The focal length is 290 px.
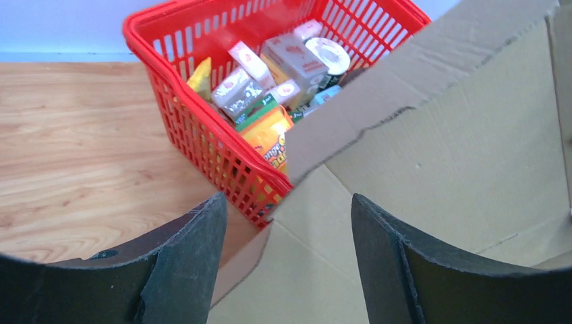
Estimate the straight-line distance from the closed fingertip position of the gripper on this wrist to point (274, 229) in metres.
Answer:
0.09

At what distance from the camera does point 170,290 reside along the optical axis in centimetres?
7.9

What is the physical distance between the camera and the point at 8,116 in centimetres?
44.4

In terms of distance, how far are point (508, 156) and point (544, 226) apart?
145 mm

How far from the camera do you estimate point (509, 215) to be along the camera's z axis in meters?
0.32

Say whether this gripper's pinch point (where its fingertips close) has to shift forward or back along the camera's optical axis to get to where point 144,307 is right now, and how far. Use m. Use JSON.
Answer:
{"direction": "back", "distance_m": 0.084}

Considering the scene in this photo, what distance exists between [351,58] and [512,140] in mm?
432

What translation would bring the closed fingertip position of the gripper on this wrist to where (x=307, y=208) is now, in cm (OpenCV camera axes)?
(1.5, 1.9, 9.3)

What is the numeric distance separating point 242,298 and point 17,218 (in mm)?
359

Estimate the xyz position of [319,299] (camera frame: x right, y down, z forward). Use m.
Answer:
(0.029, 0.137, 0.296)

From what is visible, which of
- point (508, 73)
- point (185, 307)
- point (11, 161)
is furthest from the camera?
point (11, 161)

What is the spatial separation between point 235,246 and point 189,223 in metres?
0.39

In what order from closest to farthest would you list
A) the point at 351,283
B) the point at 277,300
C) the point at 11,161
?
the point at 277,300 → the point at 351,283 → the point at 11,161

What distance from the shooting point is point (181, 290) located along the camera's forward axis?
0.284ft

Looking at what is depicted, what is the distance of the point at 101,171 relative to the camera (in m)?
0.45

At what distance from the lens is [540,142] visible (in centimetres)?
26.0

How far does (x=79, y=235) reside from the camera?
407 millimetres

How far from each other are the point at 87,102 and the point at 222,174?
0.29 metres

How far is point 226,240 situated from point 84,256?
19.6cm

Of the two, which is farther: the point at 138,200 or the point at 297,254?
the point at 138,200

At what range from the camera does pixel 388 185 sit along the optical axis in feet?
0.86

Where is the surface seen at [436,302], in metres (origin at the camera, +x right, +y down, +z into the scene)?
(0.031, 0.030, 0.063)

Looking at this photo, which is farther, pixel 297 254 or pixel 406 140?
pixel 297 254

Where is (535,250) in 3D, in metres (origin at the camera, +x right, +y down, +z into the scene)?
(0.303, 0.106, 0.358)

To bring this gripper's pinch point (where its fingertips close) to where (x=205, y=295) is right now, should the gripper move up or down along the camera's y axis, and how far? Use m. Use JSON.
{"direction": "down", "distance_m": 0.033}

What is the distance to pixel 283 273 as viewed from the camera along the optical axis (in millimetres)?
259

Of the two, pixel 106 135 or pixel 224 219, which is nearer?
pixel 224 219
